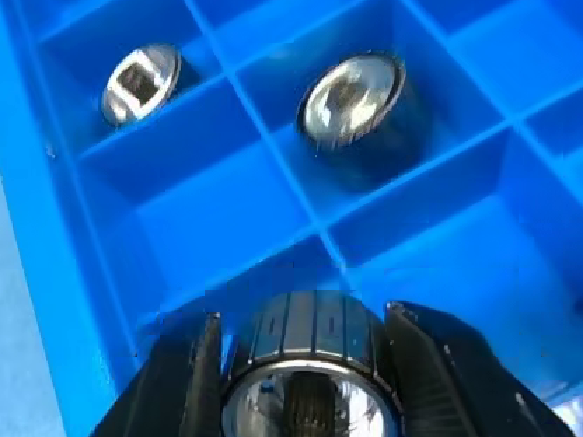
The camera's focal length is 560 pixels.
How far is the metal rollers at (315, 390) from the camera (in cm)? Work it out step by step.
Physical size ≈ 2.8 cm
Endpoints: (226, 390), (395, 390)
Size in the image = 395 - 226 = 169 px
Depth = focal length * physical size / size in the image = 560 * 2.8 / 169 = 9.3 cm
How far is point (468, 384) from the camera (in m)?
0.072
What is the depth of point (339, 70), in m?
0.155
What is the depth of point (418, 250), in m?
0.152
